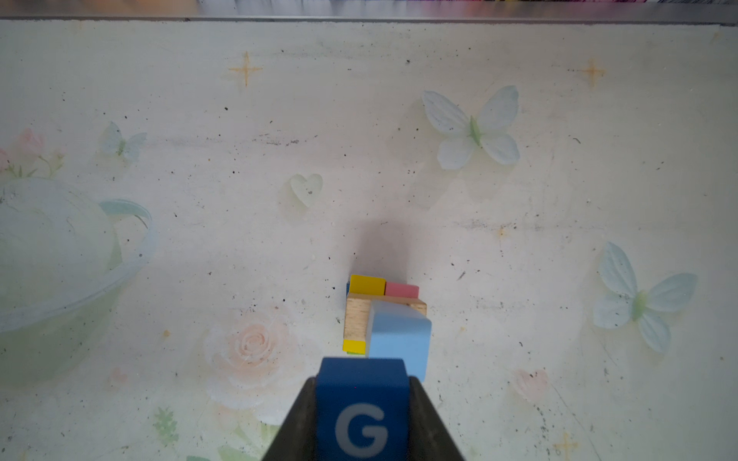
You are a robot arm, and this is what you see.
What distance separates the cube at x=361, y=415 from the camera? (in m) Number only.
0.084
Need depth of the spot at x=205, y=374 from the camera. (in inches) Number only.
10.1
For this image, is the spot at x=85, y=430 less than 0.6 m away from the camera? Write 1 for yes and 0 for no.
1
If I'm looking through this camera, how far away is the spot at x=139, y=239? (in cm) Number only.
26.4
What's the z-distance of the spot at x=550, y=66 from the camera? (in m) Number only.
0.283
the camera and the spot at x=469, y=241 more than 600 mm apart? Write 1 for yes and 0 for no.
0
